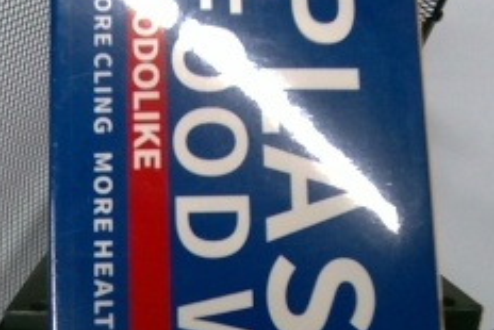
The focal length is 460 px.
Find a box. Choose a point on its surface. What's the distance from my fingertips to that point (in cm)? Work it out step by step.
Where the fingertips would meet: pixel (218, 256), depth ~ 11.2 cm
Box: pixel (243, 239), depth ~ 6.5 cm
Ahead = object depth - fingertip depth = 6.5 - 11.2 = -4.7 cm
Right of the fingertips ~ 0.0 cm
Down from the fingertips ~ -0.5 cm
Straight-line distance = sqrt(ahead**2 + right**2 + down**2) = sqrt((-4.7)**2 + 0.0**2 + (-0.5)**2) = 4.7 cm
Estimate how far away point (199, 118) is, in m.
0.066
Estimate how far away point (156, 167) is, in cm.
6.6
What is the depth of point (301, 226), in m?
0.066
